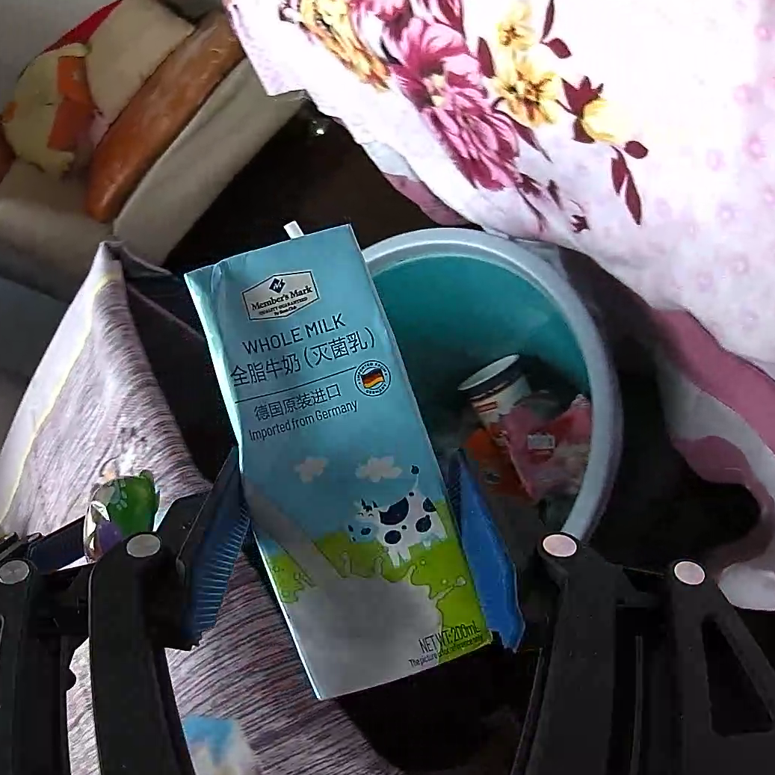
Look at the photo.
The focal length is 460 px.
Estimate the light blue milk carton's real width, not how big it looks in the image. Use millimetres. Digits only.
Answer: 47
